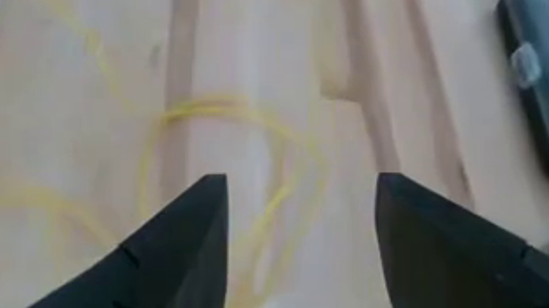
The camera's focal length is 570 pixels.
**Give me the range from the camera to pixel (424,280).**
Approx. 8.6 centimeters.

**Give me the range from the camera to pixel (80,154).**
Approx. 24.9 centimeters.

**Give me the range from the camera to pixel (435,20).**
Approx. 38.0 centimeters.

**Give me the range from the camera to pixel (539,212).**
Approx. 33.1 centimeters.

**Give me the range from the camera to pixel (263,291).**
Approx. 25.1 centimeters.

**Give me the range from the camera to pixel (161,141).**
Approx. 26.6 centimeters.

